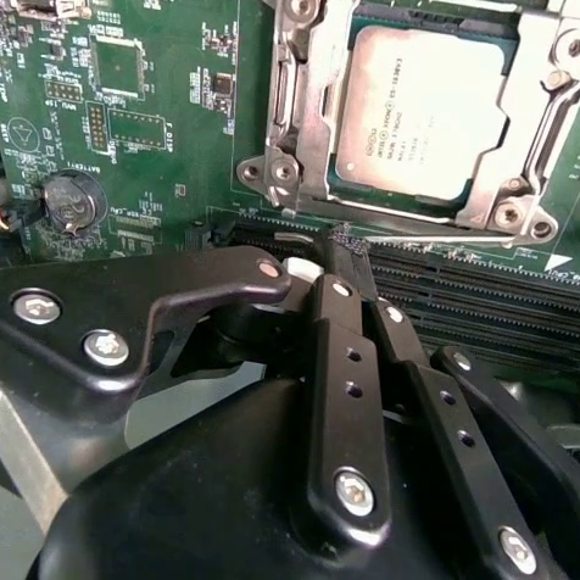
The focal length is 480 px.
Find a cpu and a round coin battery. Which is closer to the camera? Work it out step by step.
Cpu: pixel (418, 110), depth: about 13.1 cm
Round coin battery: pixel (71, 199), depth: about 17.4 cm
Comparison: 13.1 < 17.4
Closer: cpu
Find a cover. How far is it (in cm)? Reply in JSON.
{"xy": [523, 155], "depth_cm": 13.4}
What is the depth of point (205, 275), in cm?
10.0
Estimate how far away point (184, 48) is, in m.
0.143
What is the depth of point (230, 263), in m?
0.108
